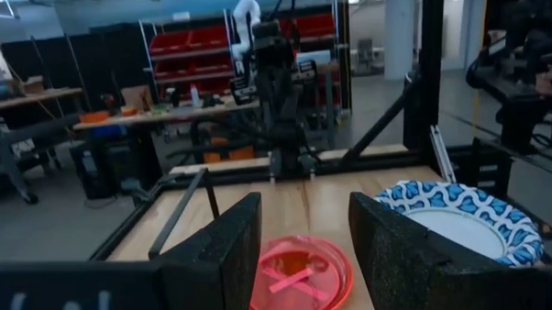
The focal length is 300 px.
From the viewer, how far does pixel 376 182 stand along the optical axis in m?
0.74

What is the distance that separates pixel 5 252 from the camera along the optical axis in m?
2.44

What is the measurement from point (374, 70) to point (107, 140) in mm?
4052

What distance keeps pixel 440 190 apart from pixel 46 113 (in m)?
4.45

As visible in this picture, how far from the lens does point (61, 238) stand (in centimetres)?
254.4

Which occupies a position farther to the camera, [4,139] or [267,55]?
[4,139]

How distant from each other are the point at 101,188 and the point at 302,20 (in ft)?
9.96

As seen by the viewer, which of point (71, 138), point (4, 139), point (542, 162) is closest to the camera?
point (542, 162)

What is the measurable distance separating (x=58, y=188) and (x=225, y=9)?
3.15 metres

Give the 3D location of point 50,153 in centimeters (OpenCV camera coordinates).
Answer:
(-298.9, -1.7, 398.4)

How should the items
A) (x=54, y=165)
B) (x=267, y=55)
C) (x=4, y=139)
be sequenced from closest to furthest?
(x=267, y=55), (x=4, y=139), (x=54, y=165)

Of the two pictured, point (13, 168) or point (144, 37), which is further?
point (144, 37)

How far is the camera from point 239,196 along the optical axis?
763 millimetres

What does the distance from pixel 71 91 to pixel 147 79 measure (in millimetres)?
885

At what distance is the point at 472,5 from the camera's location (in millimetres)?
4234

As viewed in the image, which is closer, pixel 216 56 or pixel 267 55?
pixel 267 55

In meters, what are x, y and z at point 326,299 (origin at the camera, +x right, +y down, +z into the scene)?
(0.061, 0.171, 0.348)

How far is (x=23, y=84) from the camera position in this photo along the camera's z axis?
11.819 feet

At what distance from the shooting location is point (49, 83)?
4.07m

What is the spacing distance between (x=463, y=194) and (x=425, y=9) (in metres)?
0.45

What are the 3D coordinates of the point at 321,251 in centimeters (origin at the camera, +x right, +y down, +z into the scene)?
(6.6, 13.9, 42.4)

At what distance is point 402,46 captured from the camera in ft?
15.58

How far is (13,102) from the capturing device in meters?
3.19
